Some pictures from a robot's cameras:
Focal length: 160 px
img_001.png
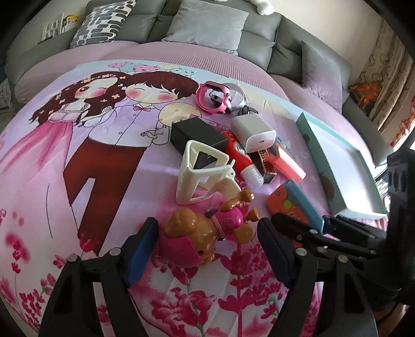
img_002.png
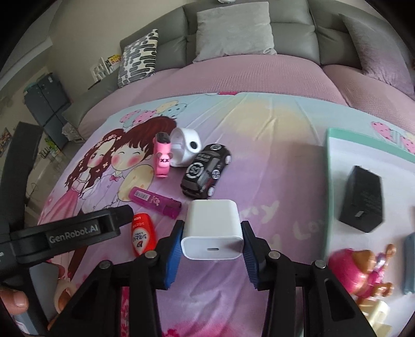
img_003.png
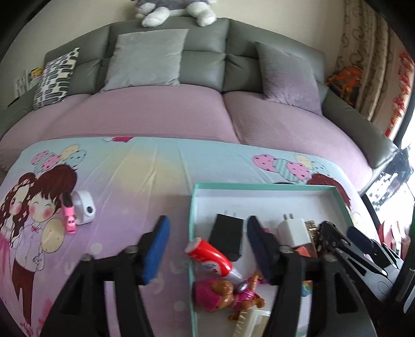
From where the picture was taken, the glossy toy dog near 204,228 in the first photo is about 0.099 m away.
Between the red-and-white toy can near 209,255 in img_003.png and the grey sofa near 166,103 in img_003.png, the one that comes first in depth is the red-and-white toy can.
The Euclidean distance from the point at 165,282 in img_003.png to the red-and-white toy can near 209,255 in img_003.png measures 0.071 m.
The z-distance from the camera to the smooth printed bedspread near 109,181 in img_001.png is 0.128 m.
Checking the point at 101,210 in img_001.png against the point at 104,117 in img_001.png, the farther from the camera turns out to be the point at 104,117 in img_001.png.
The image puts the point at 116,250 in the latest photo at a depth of 0.171 m.
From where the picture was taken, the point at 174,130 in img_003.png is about 0.395 m away.
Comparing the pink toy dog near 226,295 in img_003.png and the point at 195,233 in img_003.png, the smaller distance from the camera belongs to the pink toy dog near 226,295 in img_003.png.
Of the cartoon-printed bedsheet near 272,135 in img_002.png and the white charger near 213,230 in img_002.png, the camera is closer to the white charger.
